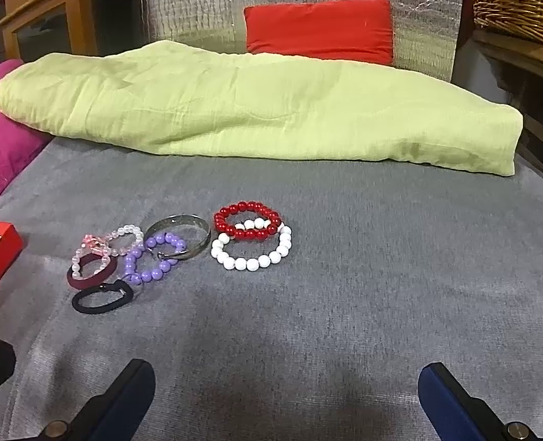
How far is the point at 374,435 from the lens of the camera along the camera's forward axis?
136 mm

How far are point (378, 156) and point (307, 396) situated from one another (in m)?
0.31

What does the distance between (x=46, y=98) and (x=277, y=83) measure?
368 mm

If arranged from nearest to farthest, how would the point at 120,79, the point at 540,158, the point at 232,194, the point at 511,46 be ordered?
the point at 232,194 < the point at 120,79 < the point at 511,46 < the point at 540,158

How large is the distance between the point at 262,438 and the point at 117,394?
101mm

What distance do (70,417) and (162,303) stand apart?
110 millimetres

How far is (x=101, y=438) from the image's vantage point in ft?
0.20

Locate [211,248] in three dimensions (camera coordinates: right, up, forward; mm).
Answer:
(-51, -23, 264)

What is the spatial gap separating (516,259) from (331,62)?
384 millimetres

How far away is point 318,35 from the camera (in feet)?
2.44

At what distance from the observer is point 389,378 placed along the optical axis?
16.4 cm

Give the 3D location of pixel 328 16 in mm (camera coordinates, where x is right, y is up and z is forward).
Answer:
(143, 561, 722)

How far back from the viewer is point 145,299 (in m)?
0.23

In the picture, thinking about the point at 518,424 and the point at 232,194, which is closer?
the point at 518,424

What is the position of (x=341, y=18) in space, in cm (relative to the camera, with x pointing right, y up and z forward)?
(17.6, 55.4, 71.5)

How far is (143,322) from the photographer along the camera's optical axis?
0.682ft

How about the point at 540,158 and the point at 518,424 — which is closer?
the point at 518,424

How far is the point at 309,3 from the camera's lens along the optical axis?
745 millimetres

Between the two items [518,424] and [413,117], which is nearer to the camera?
[518,424]

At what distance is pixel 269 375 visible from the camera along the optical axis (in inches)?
6.76

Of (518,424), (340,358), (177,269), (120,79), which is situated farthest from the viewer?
(120,79)

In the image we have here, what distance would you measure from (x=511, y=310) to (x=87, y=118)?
1.841 feet

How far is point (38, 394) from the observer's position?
0.15 meters
